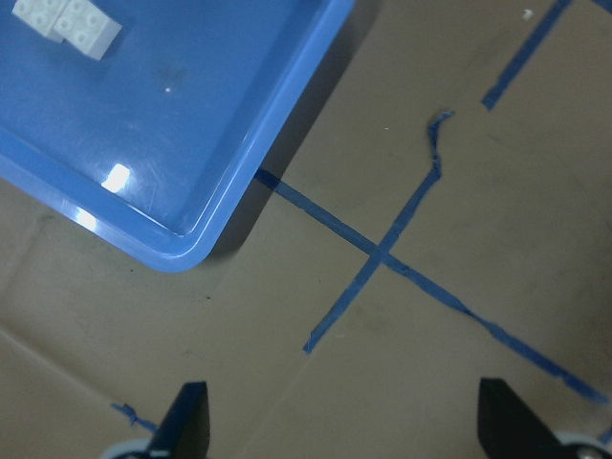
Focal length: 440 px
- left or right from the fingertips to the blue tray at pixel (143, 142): Left
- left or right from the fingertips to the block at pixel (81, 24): Left
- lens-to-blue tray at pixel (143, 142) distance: 0.35 m
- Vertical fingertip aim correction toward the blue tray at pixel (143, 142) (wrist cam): Up
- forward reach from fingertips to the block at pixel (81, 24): 0.18 m
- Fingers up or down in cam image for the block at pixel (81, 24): Up
